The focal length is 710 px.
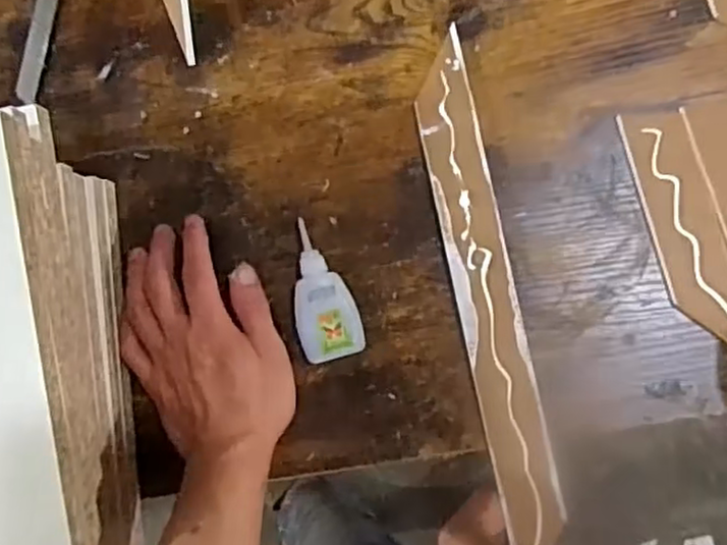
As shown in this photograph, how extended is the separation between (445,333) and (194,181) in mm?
207

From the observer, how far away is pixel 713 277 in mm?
461

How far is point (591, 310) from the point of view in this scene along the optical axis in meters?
0.479

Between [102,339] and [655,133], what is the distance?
0.388 m

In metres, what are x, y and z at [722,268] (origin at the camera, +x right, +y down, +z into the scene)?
(0.226, -0.002, 0.461)

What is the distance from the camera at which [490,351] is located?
467mm

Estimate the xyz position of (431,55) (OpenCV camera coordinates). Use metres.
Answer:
(0.047, -0.150, 0.498)

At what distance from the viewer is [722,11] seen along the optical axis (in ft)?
1.557

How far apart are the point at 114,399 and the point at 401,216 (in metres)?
0.231

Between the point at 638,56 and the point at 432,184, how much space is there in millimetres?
158

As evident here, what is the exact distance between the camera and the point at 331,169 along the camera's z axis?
19.50 inches

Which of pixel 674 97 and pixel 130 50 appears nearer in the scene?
pixel 674 97

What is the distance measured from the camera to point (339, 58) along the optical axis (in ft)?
1.663

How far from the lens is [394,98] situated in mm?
498

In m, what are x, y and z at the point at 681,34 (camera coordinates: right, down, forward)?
(0.207, -0.155, 0.478)

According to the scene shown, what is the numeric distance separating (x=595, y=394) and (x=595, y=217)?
0.384 feet

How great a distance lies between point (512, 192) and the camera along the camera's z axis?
0.483 meters

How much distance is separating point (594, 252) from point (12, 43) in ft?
1.496

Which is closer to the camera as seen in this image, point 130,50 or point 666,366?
point 666,366

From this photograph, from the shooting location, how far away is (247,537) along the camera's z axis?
39.2 cm

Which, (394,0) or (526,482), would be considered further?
(394,0)
